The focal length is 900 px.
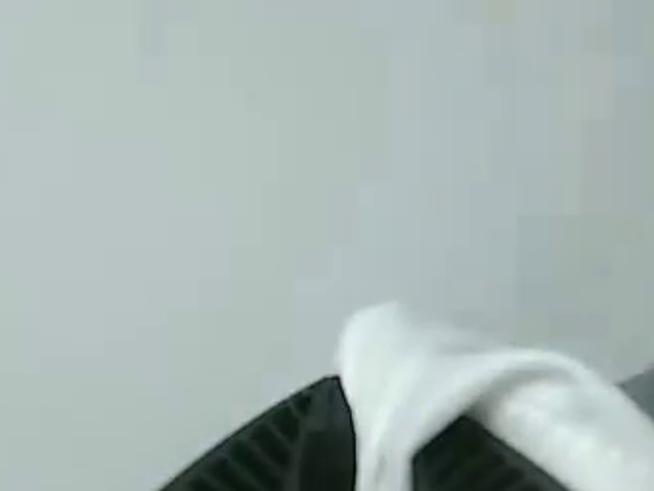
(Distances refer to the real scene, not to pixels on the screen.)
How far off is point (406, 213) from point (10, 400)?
9.87 inches

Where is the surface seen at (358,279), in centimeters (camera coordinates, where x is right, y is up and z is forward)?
(1.9, -2.1, 54.8)

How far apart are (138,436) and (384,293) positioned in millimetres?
172

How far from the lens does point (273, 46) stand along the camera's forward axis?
1.615 ft

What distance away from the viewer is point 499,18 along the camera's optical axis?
508 mm

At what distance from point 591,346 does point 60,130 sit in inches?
14.26

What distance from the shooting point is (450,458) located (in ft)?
0.371

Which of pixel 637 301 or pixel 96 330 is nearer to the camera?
pixel 96 330

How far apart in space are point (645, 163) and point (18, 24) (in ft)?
1.213

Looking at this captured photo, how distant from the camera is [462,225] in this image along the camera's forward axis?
1.797 ft

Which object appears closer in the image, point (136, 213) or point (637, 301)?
point (136, 213)

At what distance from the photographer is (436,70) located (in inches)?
20.16

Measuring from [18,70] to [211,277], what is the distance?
0.149 metres

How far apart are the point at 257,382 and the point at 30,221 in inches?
6.40

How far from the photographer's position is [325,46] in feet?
1.629

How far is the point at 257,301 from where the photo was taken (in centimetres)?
54.1

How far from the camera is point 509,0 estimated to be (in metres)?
0.505

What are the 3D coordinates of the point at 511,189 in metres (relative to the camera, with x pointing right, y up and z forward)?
(0.114, 0.034, 0.545)

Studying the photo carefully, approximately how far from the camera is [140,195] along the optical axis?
19.84 inches

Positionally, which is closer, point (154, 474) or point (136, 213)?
point (136, 213)

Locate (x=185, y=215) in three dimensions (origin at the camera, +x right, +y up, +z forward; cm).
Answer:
(-7.8, 1.7, 51.3)
